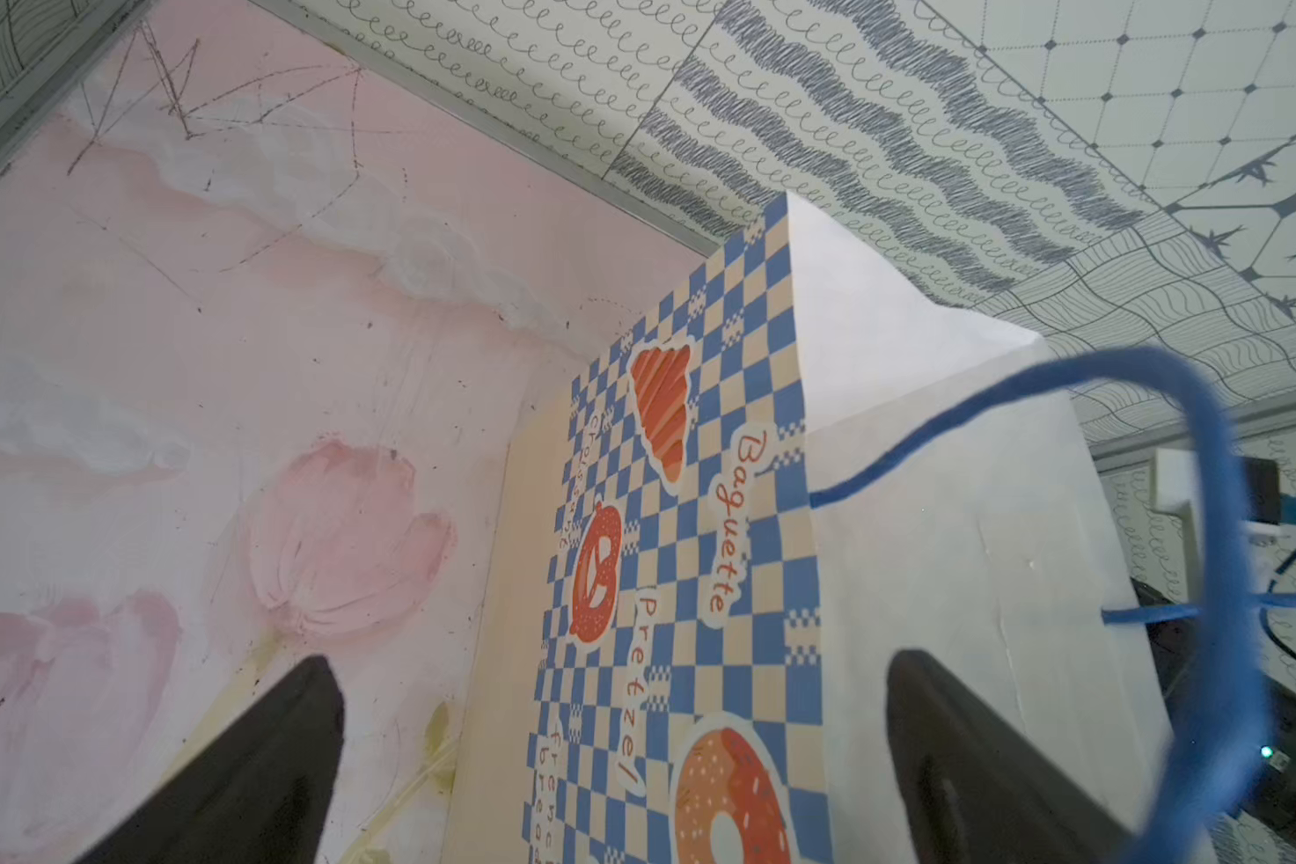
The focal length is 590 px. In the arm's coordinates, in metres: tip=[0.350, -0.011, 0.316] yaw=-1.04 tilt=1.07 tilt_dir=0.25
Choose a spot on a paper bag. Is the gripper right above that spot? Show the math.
Paper bag: pixel (728, 609)
Going straight down, the gripper lands at: (363, 715)
Error right in the picture ≈ 0.067 m
Error up in the picture ≈ 0.022 m
Picture right, in the arm's axes = (cos(yaw), sin(yaw)) = (cos(-1.04), sin(-1.04)) = (0.506, -0.862)
Picture up, in the arm's axes = (-sin(yaw), cos(yaw)) = (0.862, 0.506)
Move = error right * picture right + error up * picture up = 0.067 * (0.506, -0.862) + 0.022 * (0.862, 0.506) = (0.053, -0.047) m
New position = tip + move = (0.350, -0.011) + (0.053, -0.047) = (0.403, -0.058) m
Distance to move = sqrt(0.053^2 + (-0.047)^2) = 0.071 m
Lined up (within 0.02 m)? 0.071 >= 0.02, so no
